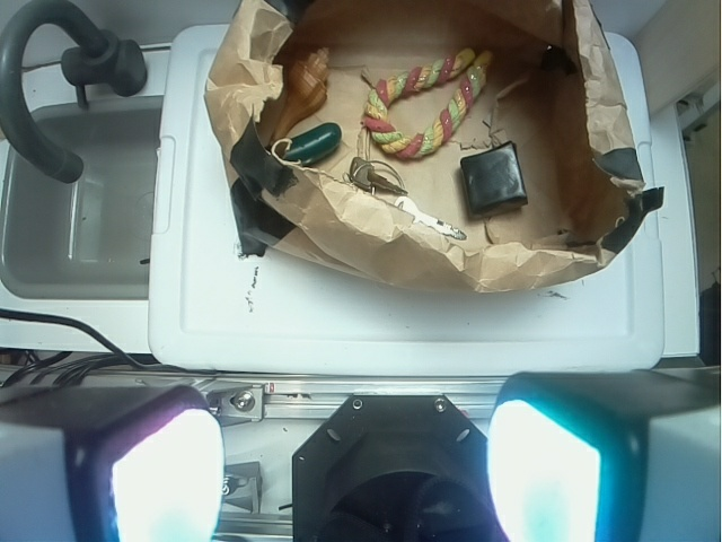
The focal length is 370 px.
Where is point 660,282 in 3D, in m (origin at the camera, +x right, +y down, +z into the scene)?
(0.261, 0.005, 0.286)

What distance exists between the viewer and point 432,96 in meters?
0.304

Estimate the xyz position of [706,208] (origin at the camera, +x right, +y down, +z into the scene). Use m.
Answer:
(0.315, -0.059, 0.289)

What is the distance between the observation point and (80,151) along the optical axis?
32.0 cm

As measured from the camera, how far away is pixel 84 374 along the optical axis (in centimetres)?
30.0

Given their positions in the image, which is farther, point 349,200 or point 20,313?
point 20,313

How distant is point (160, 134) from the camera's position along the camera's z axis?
310 mm

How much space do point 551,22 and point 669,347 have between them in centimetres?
26.5

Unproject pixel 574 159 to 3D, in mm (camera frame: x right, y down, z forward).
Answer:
(182, -92, 282)

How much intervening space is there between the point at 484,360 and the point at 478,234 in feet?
0.325

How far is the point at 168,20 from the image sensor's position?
0.308 metres

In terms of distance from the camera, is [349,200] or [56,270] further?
[56,270]

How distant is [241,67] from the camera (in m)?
0.203

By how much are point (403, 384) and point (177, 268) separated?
202mm

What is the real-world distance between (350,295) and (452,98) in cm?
17.8

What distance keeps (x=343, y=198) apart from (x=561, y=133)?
21.2cm

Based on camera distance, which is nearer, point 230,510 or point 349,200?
point 349,200

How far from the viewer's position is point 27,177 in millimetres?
321

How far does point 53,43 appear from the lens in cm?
31.7

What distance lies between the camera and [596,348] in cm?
28.3

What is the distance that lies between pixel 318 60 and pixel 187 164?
0.136 m
